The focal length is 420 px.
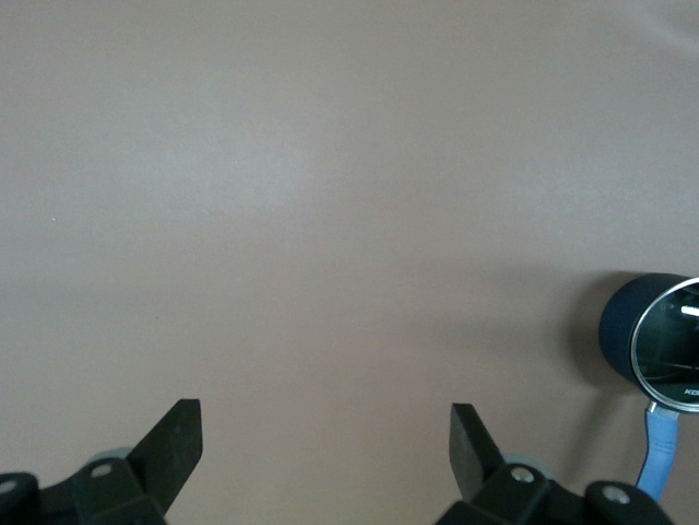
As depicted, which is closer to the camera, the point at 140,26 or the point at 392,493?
the point at 140,26

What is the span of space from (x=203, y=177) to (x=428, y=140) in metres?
0.318

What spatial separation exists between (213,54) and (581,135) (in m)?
0.510

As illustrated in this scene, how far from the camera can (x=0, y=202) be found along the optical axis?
0.615 meters

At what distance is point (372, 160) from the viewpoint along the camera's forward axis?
581 millimetres

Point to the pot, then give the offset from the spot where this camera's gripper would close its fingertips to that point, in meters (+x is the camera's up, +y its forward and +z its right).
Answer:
(653,338), offset (-0.031, 0.386, 0.405)

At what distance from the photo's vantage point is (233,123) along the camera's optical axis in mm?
585

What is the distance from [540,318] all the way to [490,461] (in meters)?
0.530

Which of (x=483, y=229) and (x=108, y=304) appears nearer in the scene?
(x=483, y=229)

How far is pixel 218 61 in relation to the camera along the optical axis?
576 mm

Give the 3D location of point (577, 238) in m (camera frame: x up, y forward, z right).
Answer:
(0.039, 0.579, 0.309)

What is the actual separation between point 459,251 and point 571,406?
0.918 ft

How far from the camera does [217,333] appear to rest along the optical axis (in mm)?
623

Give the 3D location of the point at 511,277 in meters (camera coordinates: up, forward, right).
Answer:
(-0.014, 0.590, 0.222)

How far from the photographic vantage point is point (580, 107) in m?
0.559

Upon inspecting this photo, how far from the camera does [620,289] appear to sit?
58.0 centimetres

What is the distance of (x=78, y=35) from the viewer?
0.581 metres

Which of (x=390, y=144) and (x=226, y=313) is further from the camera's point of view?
(x=226, y=313)
